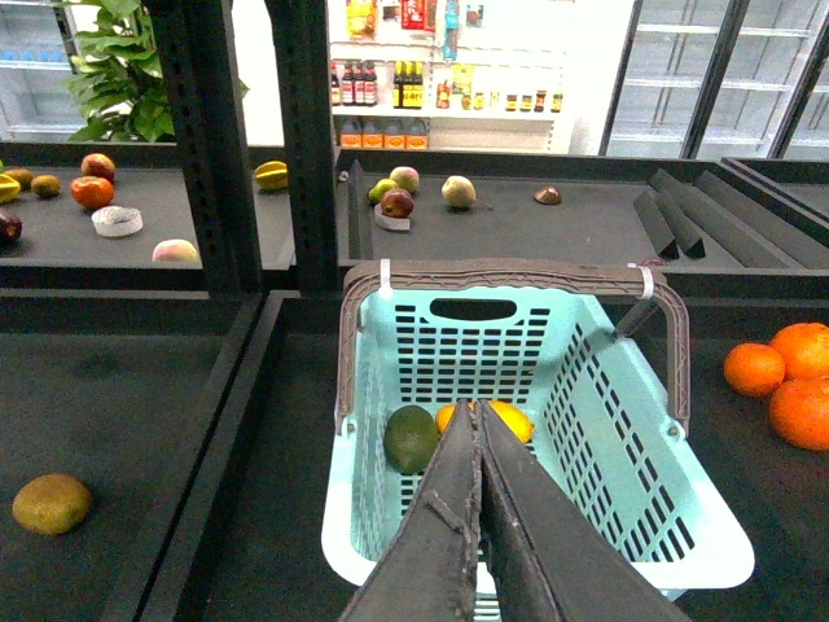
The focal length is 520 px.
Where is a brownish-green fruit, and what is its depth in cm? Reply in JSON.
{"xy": [52, 503], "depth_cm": 52.6}
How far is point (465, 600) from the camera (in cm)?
6.0
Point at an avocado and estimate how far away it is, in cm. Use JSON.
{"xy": [412, 439], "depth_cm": 57.5}
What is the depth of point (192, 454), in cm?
55.8
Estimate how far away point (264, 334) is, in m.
0.75
